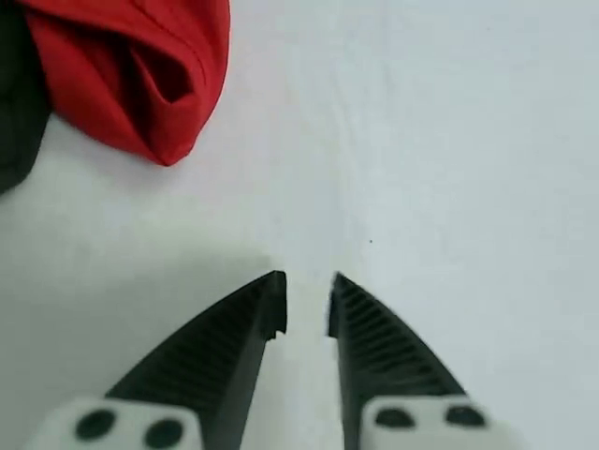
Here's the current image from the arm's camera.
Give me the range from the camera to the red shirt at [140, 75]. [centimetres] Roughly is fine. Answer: Around 14 cm.
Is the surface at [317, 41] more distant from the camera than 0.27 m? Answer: No.
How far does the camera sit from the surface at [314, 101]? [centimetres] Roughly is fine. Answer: Around 17 cm.
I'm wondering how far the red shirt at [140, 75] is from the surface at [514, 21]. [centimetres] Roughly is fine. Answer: Around 17 cm.
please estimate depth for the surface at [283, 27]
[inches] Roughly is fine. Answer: Around 7 in.
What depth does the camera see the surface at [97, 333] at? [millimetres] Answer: Around 135 mm.
